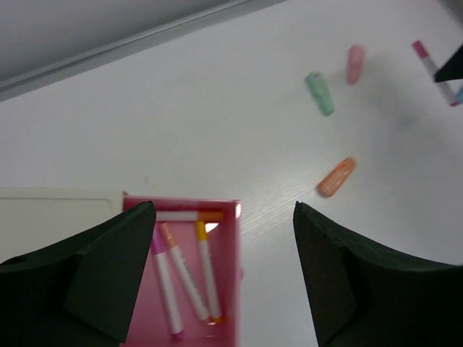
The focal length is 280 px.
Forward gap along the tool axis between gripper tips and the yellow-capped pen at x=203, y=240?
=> 7.2 cm.
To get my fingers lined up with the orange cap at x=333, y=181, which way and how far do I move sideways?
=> Right: 17.2 cm.
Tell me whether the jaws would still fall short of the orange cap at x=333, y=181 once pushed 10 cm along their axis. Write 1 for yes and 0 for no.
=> 1
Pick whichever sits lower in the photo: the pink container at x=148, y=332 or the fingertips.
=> The pink container at x=148, y=332.
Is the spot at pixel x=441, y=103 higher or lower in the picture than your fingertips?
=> Higher.
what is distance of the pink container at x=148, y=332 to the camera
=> 30.3 cm.
